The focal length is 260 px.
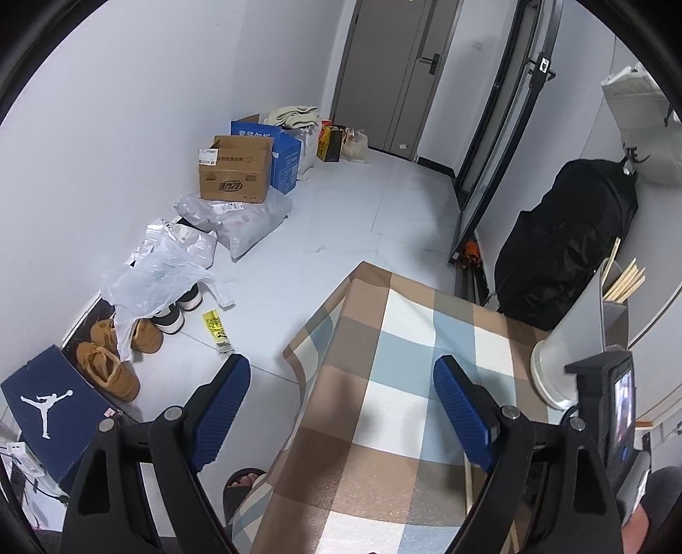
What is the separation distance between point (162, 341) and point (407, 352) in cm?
66.2

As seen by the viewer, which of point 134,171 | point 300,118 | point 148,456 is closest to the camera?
point 148,456

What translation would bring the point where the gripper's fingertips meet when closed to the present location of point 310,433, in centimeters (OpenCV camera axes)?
(-2.2, 7.8, 5.5)

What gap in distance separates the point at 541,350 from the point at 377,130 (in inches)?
92.29

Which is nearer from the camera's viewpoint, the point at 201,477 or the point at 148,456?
the point at 148,456

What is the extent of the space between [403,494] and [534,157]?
1166 mm

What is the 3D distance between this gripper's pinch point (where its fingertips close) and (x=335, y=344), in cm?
12.0

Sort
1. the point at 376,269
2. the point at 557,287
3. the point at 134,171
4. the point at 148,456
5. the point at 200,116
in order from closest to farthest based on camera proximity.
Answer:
the point at 148,456 < the point at 376,269 < the point at 557,287 < the point at 134,171 < the point at 200,116

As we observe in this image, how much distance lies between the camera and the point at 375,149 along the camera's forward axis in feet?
7.070

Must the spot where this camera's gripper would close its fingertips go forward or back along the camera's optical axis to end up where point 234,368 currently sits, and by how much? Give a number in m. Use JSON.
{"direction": "back", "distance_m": 0.036}

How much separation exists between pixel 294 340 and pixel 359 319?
0.213m

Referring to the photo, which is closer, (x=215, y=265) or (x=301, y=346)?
(x=301, y=346)

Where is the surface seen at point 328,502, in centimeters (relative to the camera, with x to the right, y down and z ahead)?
(-0.8, 15.8, 14.8)

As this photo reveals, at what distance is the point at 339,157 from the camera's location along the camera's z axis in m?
1.753

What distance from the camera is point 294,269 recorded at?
904mm

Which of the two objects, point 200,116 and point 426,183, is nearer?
point 200,116

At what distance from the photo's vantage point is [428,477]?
0.564ft

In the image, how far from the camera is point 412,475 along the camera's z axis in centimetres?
17.2

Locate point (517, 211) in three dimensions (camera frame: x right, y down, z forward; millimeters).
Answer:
(718, -318, 845)

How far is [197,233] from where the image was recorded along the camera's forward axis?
2.648 feet

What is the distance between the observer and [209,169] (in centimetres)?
78.9

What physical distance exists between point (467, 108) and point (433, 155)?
1.885 feet

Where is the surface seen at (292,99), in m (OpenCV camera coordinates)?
(-0.309, -1.264, 1.374)

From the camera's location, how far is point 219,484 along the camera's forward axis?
412 millimetres

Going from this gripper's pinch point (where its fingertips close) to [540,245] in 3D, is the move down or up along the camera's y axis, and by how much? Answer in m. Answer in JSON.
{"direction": "up", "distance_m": 0.135}

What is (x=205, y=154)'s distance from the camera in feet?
2.448

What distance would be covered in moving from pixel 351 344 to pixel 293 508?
0.161 m
